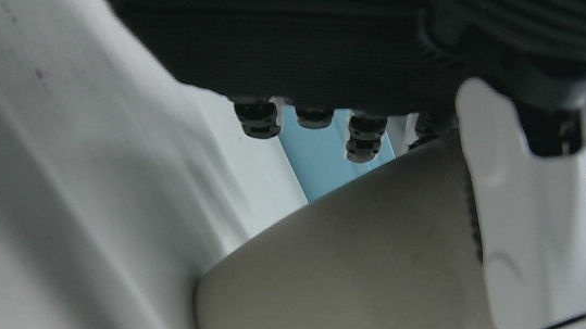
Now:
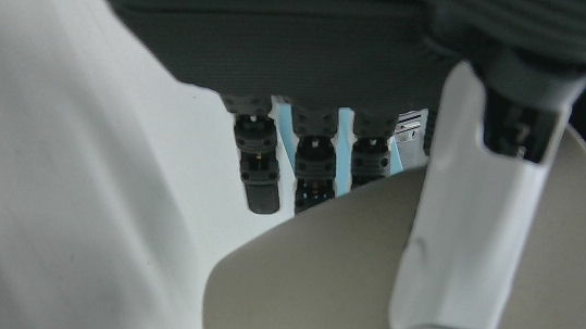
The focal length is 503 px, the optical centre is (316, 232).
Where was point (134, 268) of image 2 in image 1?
hidden
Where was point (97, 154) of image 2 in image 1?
[223, 225]
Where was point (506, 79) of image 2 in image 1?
on the gripper
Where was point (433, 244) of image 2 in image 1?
moved
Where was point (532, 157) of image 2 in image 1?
on the gripper
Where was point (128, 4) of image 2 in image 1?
on the gripper
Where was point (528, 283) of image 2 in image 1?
out of view
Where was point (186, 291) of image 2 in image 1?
hidden
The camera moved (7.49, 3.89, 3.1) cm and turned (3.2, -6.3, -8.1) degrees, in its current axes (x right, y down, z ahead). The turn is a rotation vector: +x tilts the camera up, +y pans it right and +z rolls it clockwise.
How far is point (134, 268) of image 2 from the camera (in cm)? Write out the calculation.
Match in image 1: hidden, so can't triangulate
Estimated depth ≈ 21.6 cm
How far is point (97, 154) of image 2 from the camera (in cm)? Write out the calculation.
Match in image 1: (223, 225)
Lens distortion: small
Without the rotation = (223, 225) rotated by (-3.2, 6.3, 8.1) degrees = (279, 244)
Parallax in x = 279 - 97 = 182 px
Pixels from centre = 279 - 316 = -37 px
Depth = (focal length · move right - pixels from centre · move ahead) / parallax = (503 · 7.49 - (-37) · 3.1) / 182 = (3767.47 - (-114.7)) / 182 = 3882.17 / 182 = 21.3 cm
